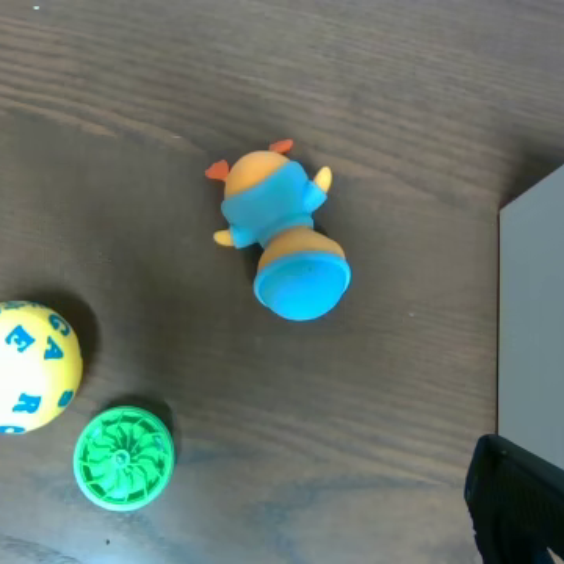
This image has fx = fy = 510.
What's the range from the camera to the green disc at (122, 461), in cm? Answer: 25.9 centimetres.
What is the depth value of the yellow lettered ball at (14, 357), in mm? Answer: Around 235 millimetres.
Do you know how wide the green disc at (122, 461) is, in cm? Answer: Close to 5.0 centimetres.
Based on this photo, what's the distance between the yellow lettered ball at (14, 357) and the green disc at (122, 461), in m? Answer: It's about 0.076 metres.
